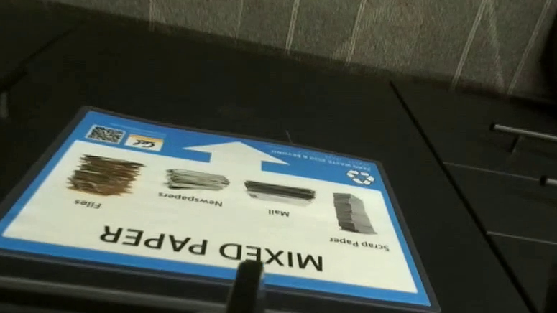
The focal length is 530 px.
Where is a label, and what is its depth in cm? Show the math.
Location: (159, 197)
Edges: (32, 177), (403, 229)
Span in the image = √((403 - 32)² + (229 - 177)²) = 375 px
Real span ≈ 28.3 cm
Depth = focal length · real span / span in the image = 530 · 28.3 / 375 = 40.0 cm
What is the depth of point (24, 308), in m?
0.30
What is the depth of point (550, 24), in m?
0.93
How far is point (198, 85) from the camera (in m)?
0.63
